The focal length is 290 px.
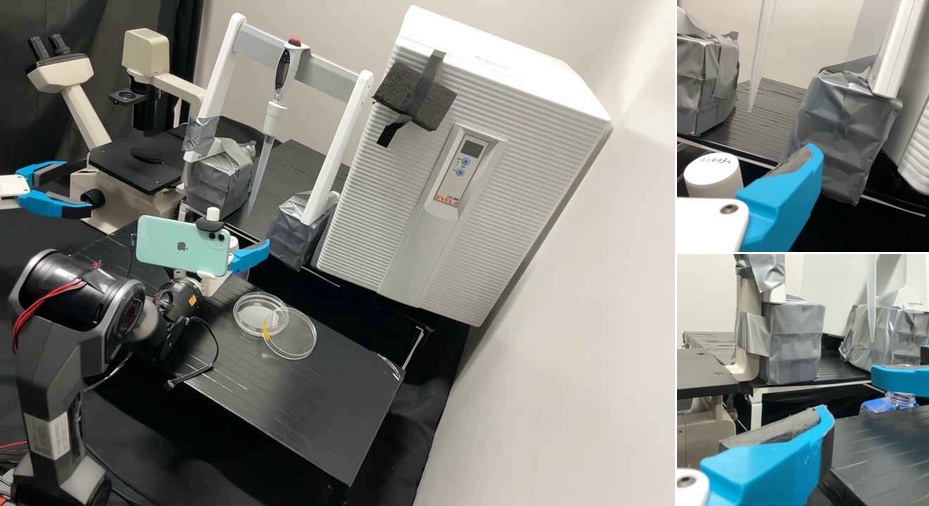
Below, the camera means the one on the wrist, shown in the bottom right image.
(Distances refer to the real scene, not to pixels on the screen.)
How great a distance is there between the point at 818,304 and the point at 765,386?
135mm

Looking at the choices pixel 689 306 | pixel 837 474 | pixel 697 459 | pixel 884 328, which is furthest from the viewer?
pixel 689 306

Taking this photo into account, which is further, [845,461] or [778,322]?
[778,322]

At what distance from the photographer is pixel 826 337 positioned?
2.361 feet

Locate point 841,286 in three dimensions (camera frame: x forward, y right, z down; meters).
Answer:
(0.629, 0.082, -0.205)

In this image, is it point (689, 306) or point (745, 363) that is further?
point (689, 306)

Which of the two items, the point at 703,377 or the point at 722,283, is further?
the point at 722,283

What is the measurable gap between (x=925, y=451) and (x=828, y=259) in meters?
0.513

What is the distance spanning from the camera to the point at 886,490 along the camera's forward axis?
0.206 m

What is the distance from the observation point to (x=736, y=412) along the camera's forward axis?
414mm

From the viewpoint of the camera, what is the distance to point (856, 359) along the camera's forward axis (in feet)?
1.736

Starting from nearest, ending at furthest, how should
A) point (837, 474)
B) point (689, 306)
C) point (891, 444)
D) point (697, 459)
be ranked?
1. point (837, 474)
2. point (891, 444)
3. point (697, 459)
4. point (689, 306)

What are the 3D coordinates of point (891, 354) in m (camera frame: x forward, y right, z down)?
(0.471, 0.143, -0.040)

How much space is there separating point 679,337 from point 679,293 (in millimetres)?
166

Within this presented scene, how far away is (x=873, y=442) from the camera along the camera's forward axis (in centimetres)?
27.1

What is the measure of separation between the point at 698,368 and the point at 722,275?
85.8 centimetres

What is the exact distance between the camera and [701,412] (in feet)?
1.209

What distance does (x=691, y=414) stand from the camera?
35.6 cm

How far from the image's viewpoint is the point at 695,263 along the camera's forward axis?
1.031 meters

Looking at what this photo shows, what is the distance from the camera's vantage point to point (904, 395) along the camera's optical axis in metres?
0.388

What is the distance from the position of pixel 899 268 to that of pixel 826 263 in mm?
190

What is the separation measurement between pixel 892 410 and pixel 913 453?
0.096 meters

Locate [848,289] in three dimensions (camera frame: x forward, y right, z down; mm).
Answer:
(613, 97, -191)
